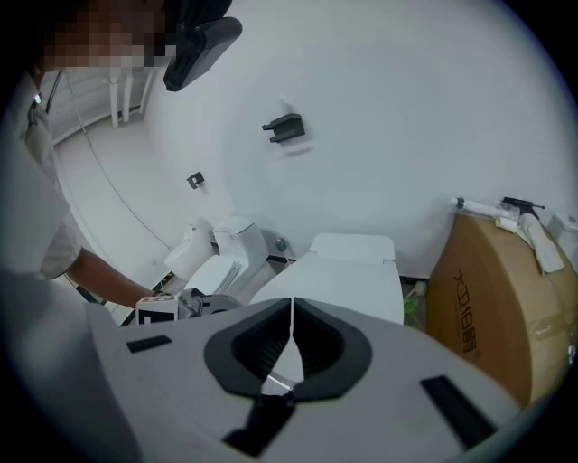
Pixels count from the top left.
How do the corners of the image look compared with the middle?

The corners are dark, while the middle is much brighter.

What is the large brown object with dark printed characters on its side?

A cardboard box

Say the depth of the toilet seen at column 352, row 272. In cm, please.

about 51 cm

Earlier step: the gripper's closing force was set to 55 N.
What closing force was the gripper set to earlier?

The gripper's closing force was set to 55 N.

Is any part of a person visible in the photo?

Yes, a person's arm can be seen on the left side.

Is point column 233, row 278 farther from the camera than point column 318, row 125, or is it the other way around?

point column 233, row 278

